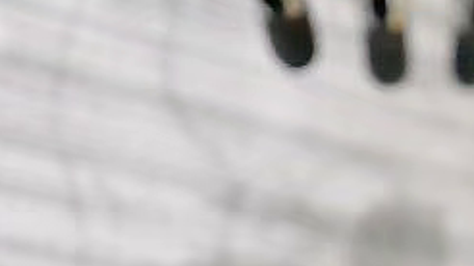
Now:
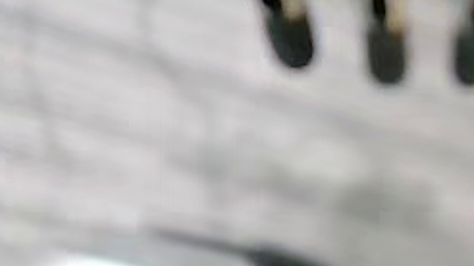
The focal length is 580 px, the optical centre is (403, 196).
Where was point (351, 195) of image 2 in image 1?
[377, 222]
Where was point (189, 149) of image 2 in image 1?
[223, 187]
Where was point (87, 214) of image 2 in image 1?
[132, 255]
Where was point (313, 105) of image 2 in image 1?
[337, 138]
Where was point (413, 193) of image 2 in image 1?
[437, 217]
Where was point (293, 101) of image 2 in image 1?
[318, 135]
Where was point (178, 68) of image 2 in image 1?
[209, 112]
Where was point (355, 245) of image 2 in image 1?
out of view
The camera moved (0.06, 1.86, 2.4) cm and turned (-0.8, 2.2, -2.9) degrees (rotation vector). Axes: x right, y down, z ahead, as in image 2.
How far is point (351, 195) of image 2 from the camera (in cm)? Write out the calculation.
In image 1: (377, 222)
Lens distortion: small
Corrected for the turn = (377, 222) rotated by (0.8, -2.2, 2.9) degrees = (354, 212)
Parallax in y = 212 - 195 = 17 px
Pixels from centre = 212 - 196 = 16 px
Depth = (focal length * move down - pixels from centre * move ahead) / parallax = (580 * 1.86 - 16 * 2.4) / 17 = (1078.8 - 38.4) / 17 = 1040.4 / 17 = 61.2 cm
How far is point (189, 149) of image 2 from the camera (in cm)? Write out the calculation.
In image 1: (223, 187)
Lens distortion: small
Corrected for the turn = (223, 187) rotated by (0.8, -2.2, 2.9) degrees = (199, 169)
Parallax in y = 169 - 149 = 20 px
Pixels from centre = 169 - 196 = -27 px
Depth = (focal length * move down - pixels from centre * move ahead) / parallax = (580 * 1.86 - (-27) * 2.4) / 20 = (1078.8 - (-64.8)) / 20 = 1143.6 / 20 = 57.2 cm
